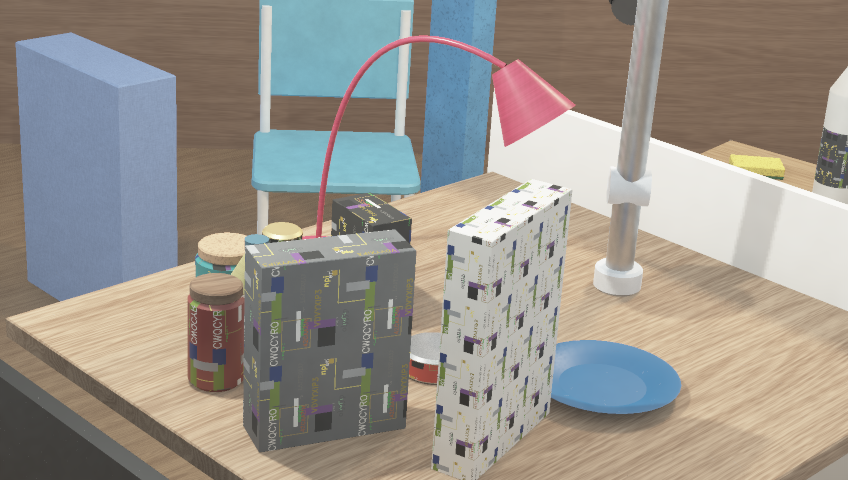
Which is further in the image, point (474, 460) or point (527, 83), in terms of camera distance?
point (527, 83)

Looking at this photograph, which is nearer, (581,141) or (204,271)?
(204,271)

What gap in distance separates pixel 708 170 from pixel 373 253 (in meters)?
0.783

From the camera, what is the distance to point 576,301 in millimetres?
2094

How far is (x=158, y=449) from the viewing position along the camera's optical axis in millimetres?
3429

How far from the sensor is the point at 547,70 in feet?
17.481

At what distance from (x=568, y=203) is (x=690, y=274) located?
58.5cm

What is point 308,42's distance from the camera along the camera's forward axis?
4.054 meters

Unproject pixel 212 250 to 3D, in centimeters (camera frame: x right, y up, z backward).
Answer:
(-26.8, -1.3, -186.6)

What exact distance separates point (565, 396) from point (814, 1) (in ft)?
12.662

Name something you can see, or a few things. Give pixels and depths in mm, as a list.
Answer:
- jar [215, 332]: 1755 mm
- plate [612, 377]: 1880 mm

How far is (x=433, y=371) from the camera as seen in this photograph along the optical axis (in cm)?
183.0

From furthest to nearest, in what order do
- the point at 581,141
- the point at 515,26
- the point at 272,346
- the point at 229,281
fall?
the point at 515,26, the point at 581,141, the point at 229,281, the point at 272,346

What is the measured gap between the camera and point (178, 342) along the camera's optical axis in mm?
1908

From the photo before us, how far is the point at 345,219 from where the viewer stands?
195.4cm

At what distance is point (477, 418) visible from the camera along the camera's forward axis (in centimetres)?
160.4

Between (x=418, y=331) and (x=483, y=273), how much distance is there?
451 mm

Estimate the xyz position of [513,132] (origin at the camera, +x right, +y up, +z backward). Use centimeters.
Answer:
(11.6, 13.9, -190.2)
